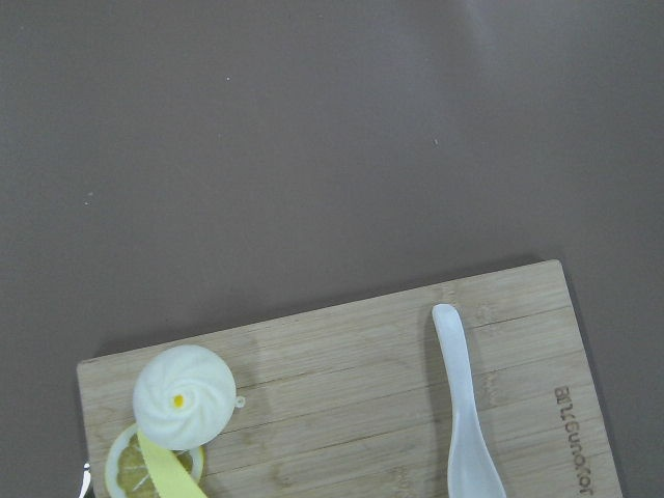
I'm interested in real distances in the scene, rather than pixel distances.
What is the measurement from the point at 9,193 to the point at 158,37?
153 mm

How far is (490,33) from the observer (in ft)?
1.242

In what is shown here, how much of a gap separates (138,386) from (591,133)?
1.207 ft

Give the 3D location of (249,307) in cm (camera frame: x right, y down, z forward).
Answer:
(-5.7, 3.9, 33.4)

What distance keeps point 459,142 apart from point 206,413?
0.257 meters

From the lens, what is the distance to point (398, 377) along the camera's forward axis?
1.048 ft

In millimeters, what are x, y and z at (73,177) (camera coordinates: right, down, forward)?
(-182, -52, 338)

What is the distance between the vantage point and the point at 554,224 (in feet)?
1.180

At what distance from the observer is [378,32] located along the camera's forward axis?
372 mm

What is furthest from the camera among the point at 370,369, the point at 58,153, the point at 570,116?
the point at 570,116

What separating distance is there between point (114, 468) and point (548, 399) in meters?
0.281

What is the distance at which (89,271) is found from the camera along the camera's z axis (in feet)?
1.081

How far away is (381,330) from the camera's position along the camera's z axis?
0.323 m

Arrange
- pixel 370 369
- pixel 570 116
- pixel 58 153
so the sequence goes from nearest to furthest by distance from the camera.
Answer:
pixel 370 369, pixel 58 153, pixel 570 116

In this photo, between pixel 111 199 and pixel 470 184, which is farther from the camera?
pixel 470 184

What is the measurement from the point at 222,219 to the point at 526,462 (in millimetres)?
262

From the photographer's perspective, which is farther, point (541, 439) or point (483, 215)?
point (483, 215)

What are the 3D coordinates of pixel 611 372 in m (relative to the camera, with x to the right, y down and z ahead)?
(0.201, 0.087, 0.346)

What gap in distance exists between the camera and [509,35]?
0.379 metres

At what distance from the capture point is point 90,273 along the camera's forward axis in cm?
32.9

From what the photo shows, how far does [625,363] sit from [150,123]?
383 mm

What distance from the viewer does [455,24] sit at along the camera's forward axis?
377 mm

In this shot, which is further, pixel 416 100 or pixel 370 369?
pixel 416 100
